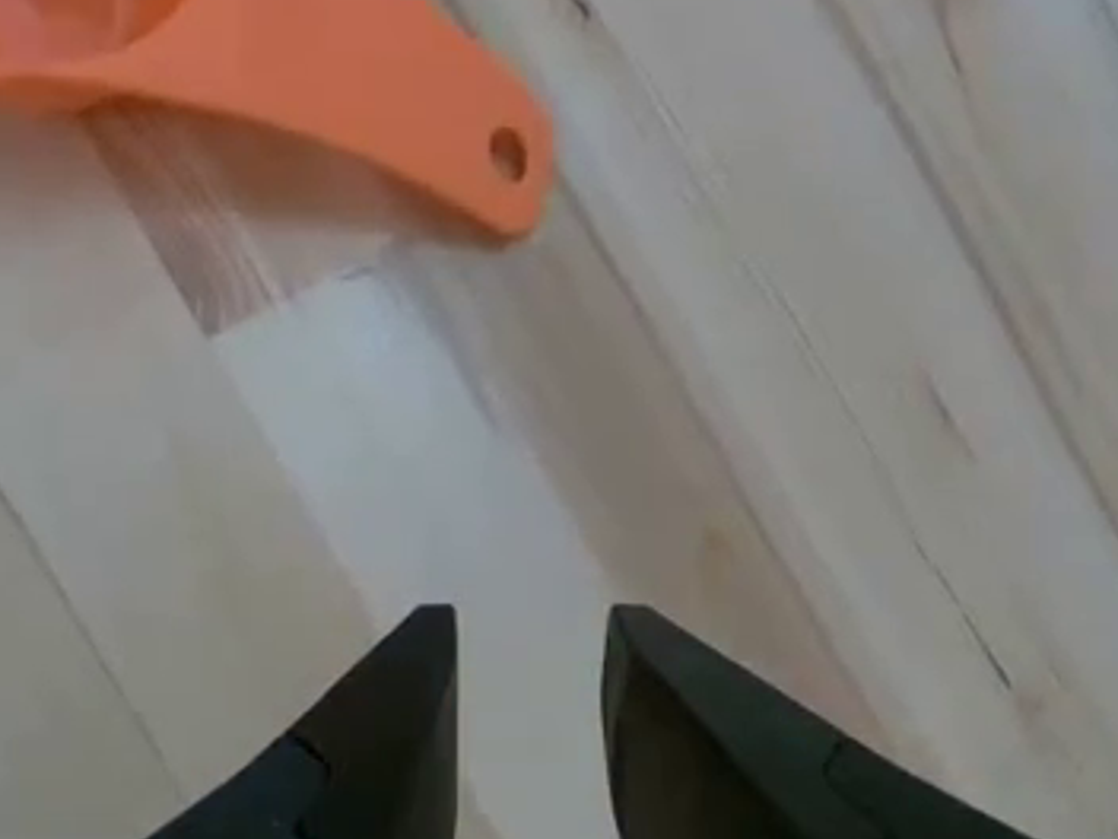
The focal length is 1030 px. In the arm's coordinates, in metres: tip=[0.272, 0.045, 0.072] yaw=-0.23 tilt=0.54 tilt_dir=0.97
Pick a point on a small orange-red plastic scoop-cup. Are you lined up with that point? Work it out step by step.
Small orange-red plastic scoop-cup: pixel (195, 4)
Where the gripper would land: (403, 638)
Gap right in the image: about -0.041 m
Gap up in the image: about 0.101 m
Image right, in the arm's axes = (cos(yaw), sin(yaw)) = (cos(-0.23), sin(-0.23)) = (0.974, -0.228)
Image up, in the arm's axes = (-sin(yaw), cos(yaw)) = (0.228, 0.974)
Move = gap right * image right + gap up * image up = -0.041 * (0.974, -0.228) + 0.101 * (0.228, 0.974) = (-0.017, 0.108) m
New position = tip + move = (0.272, 0.045) + (-0.017, 0.108) = (0.255, 0.153) m
Distance to move = sqrt((-0.017)^2 + 0.108^2) = 0.109 m
Lined up (within 0.02 m)? 0.109 >= 0.02, so no
